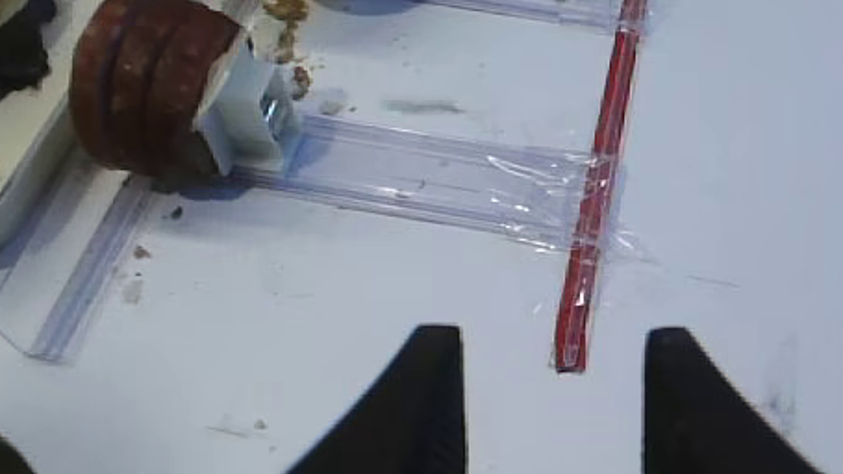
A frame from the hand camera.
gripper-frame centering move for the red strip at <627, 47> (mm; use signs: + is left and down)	(-32, 28)
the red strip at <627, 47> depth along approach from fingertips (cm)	27
